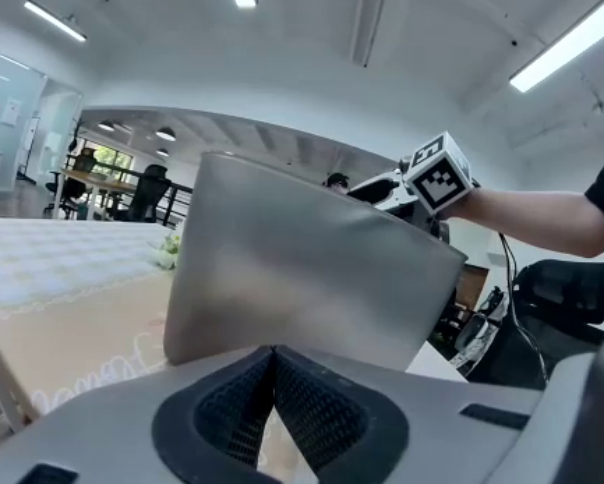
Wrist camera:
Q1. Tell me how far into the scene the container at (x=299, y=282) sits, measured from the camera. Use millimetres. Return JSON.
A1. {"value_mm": 196}

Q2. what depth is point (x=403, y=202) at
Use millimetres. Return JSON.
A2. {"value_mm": 307}

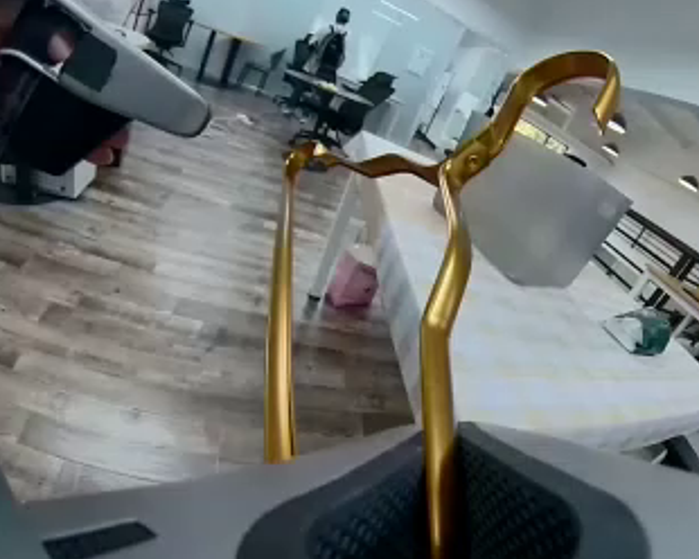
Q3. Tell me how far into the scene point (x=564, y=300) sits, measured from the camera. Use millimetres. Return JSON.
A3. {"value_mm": 635}

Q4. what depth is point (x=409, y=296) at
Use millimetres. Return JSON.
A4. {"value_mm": 467}

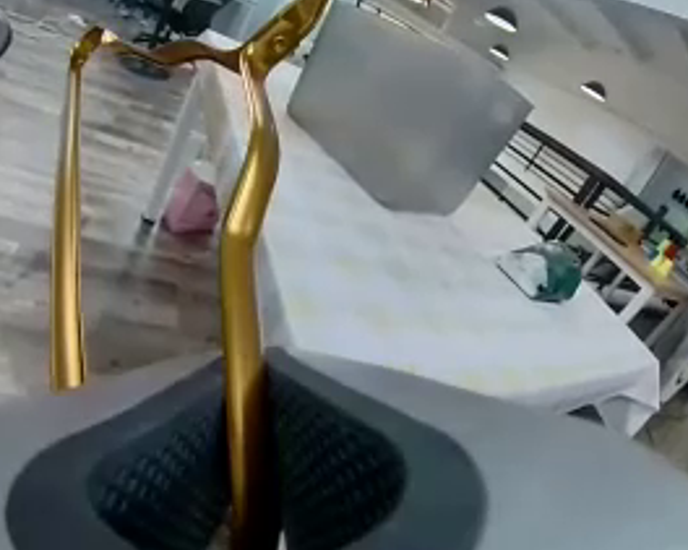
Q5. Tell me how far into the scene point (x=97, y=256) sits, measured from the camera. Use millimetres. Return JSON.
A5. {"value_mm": 1299}

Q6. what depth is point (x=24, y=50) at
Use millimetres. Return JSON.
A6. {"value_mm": 1886}

